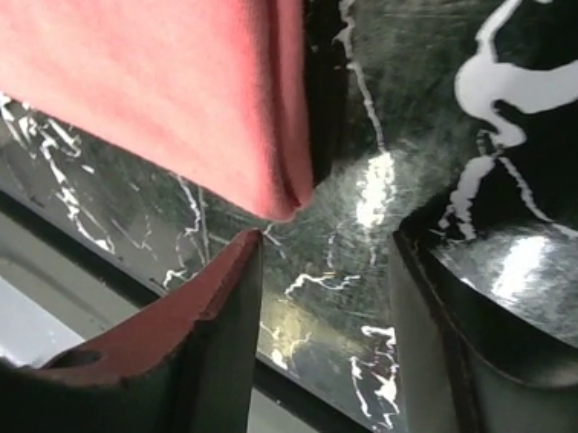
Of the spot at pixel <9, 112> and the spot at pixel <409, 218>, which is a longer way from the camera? the spot at pixel <9, 112>
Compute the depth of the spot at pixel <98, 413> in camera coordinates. roughly 49 mm
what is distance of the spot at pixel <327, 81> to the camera roughly 126 mm
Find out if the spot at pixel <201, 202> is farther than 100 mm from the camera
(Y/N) Y
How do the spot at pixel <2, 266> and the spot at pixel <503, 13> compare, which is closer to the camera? the spot at pixel <503, 13>
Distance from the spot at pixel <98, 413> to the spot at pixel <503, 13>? roughly 80 mm
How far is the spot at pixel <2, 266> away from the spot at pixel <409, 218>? roughly 375 mm
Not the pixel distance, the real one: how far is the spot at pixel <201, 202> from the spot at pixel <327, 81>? roughly 86 mm
